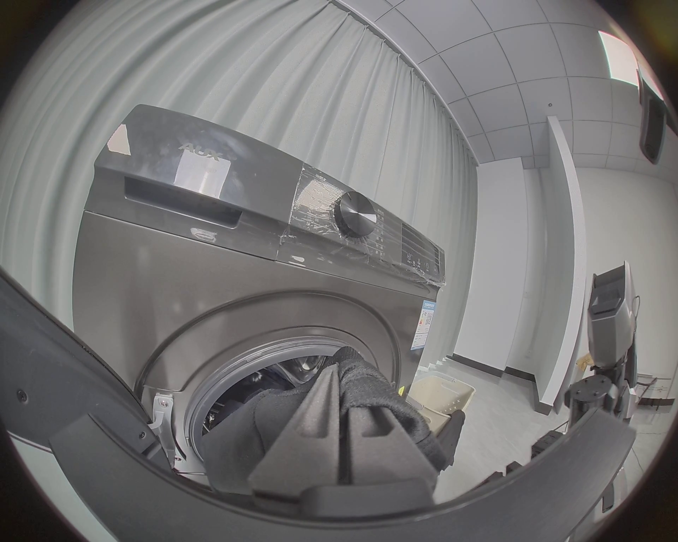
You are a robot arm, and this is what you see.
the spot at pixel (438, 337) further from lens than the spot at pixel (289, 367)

yes

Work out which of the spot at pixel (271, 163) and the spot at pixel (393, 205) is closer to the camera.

The nearer one is the spot at pixel (271, 163).

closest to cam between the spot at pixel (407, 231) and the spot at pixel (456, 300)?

The spot at pixel (407, 231) is the nearer one.

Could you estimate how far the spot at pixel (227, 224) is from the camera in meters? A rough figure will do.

That's 0.16 m.

